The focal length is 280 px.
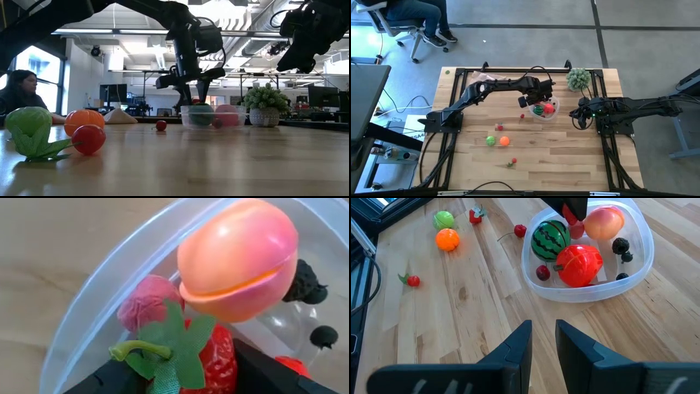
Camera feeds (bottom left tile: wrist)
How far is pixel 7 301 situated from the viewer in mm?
134

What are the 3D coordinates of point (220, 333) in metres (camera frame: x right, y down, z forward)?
(0.015, 0.012, 0.092)

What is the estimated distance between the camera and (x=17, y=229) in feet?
0.416

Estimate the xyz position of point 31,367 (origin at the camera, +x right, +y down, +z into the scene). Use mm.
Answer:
(-77, 38, 147)

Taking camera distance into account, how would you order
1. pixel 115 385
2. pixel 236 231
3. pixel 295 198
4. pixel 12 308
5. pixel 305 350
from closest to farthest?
1. pixel 115 385
2. pixel 236 231
3. pixel 12 308
4. pixel 295 198
5. pixel 305 350

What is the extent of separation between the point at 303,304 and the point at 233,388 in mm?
114

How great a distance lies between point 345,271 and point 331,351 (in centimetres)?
5.9

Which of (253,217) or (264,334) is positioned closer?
(253,217)

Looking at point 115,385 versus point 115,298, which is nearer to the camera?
point 115,385

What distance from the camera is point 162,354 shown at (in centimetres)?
8.4

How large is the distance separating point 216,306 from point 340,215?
0.373 ft

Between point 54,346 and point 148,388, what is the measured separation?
0.274 feet

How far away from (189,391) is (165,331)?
19mm

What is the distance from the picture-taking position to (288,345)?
0.620ft

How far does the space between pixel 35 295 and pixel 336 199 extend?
0.582 ft

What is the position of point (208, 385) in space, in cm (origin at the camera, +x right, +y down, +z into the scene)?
(1.0, 2.7, 8.5)

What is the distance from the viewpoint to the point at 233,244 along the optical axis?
0.111m

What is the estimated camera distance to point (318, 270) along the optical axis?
0.182 meters

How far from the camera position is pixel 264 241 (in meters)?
0.109

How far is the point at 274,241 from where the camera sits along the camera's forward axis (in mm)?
109

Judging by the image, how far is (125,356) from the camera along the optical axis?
83 millimetres

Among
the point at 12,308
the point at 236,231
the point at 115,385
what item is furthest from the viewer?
the point at 12,308

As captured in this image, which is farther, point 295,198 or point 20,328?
point 295,198
